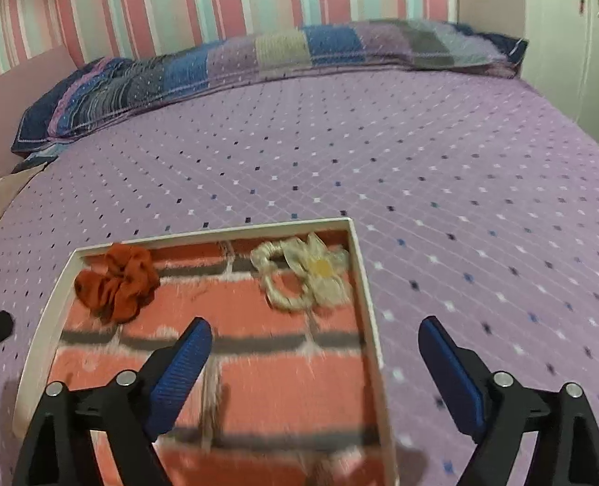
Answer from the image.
### Please tell me whether the spot at pixel <212, 32> or the spot at pixel <96, 84> is farther from the camera. Answer in JSON.
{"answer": "spot at pixel <212, 32>"}

### Work out how far the spot at pixel <77, 319> is from the camera's viewpoint. Measure in mm. Answer in JSON.
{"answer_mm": 239}

### Could you estimate how far the spot at pixel <89, 331> is from the camera? Measure in mm. Answer in JSON.
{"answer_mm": 228}

### The spot at pixel <461, 381> or the spot at pixel <160, 69>: which one is farther away from the camera? Answer in JSON.
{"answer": "spot at pixel <160, 69>"}

### If you stretched a string from the spot at pixel <96, 84> straight to the spot at pixel <451, 207>, how long would it be? Measure in mm. Answer in JSON.
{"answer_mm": 1467}

